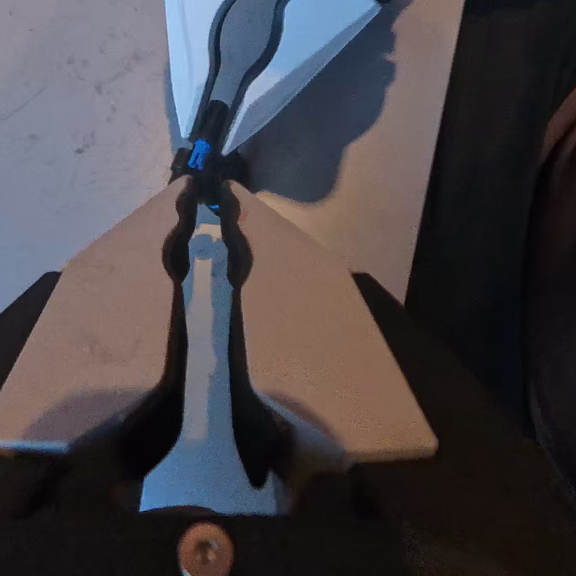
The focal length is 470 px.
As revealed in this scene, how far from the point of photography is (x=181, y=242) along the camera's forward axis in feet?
0.340

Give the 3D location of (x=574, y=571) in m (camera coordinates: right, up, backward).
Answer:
(0.030, -0.030, -0.063)

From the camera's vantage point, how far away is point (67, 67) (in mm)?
179

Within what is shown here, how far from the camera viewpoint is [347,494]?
6.4 centimetres

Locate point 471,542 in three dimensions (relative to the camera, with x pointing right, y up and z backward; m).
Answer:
(0.020, -0.028, -0.063)

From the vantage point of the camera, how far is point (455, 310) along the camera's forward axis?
29.6 centimetres

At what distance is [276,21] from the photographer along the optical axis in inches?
5.11

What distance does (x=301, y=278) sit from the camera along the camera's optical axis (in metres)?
0.096

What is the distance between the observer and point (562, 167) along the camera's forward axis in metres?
0.288

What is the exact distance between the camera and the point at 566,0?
31.0cm

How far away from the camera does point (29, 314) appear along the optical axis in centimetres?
8.0
